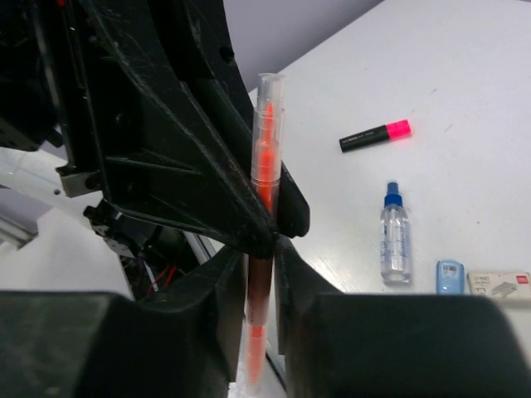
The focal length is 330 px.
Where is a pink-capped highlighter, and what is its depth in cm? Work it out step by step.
Pixel: (395, 130)
Endpoints: (340, 145), (409, 127)
Apparent size = sqrt((409 - 340)**2 + (145 - 127)**2) = 71 px
Real size ~ 10.3 cm
Distance = focal length * real size / apparent size = 330 * 10.3 / 71 = 47.9 cm
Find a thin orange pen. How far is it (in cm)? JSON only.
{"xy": [268, 112], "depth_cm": 10.6}
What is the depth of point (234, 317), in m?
0.111
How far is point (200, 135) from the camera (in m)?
0.111
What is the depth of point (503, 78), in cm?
49.0
